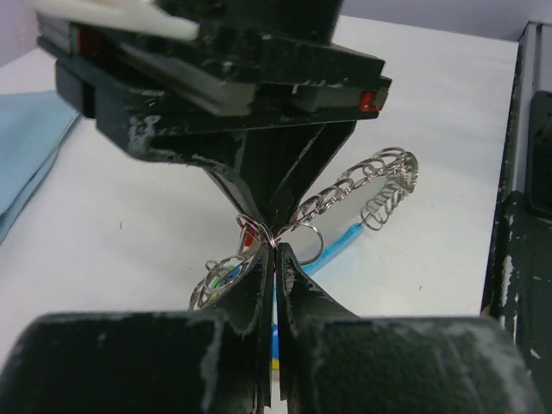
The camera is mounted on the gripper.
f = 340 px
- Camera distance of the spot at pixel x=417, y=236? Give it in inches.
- The camera sees the spot at pixel x=417, y=236 at a depth of 11.4 in.
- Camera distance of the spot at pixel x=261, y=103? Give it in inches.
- The camera sees the spot at pixel x=261, y=103 at a depth of 3.8 in.
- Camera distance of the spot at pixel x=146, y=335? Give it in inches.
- The camera sees the spot at pixel x=146, y=335 at a depth of 1.3 in.
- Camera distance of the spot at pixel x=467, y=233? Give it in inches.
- The camera sees the spot at pixel x=467, y=233 at a depth of 11.5 in.
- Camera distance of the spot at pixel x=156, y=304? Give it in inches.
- The camera sees the spot at pixel x=156, y=304 at a depth of 10.3 in.
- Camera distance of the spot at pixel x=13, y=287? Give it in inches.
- The camera sees the spot at pixel x=13, y=287 at a depth of 10.8 in.
